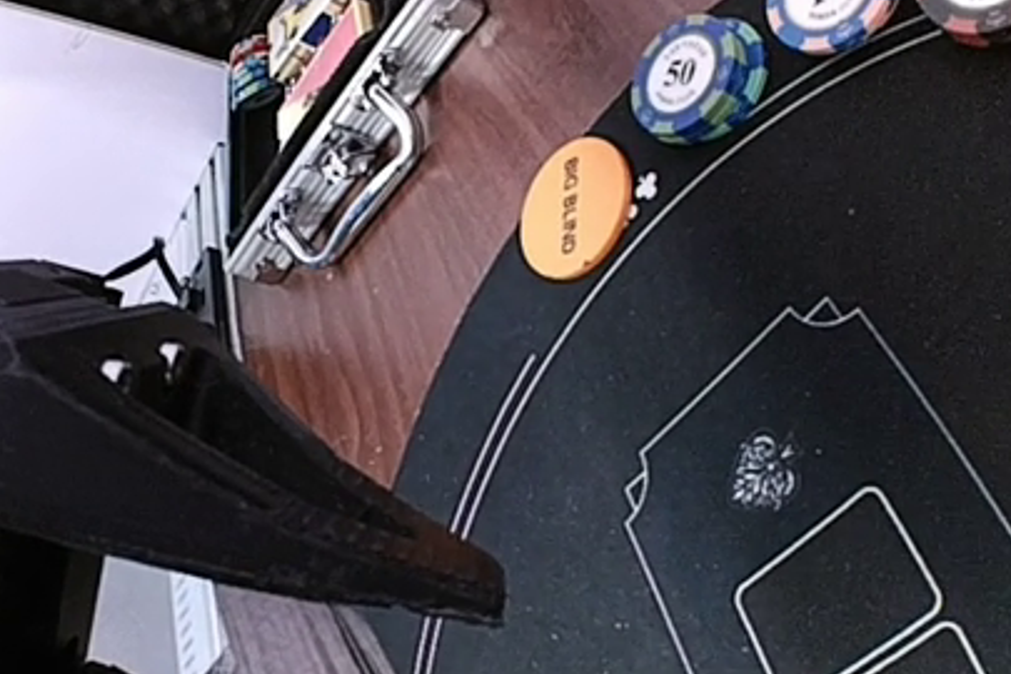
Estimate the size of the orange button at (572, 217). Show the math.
Actual size ~ 4.8 cm
Edges: (543, 276), (609, 144)
Apparent size = sqrt((609 - 543)**2 + (276 - 144)**2) = 148 px
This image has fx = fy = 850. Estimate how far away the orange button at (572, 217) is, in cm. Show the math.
Distance from the camera = focal length * actual size / apparent size = 850 * 4.8 / 148 = 27.6 cm
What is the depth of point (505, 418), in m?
0.28
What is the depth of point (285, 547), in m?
0.10
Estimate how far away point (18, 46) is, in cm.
53.8
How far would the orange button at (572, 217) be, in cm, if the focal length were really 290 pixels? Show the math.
Distance from the camera = focal length * actual size / apparent size = 290 * 4.8 / 148 = 9.4 cm
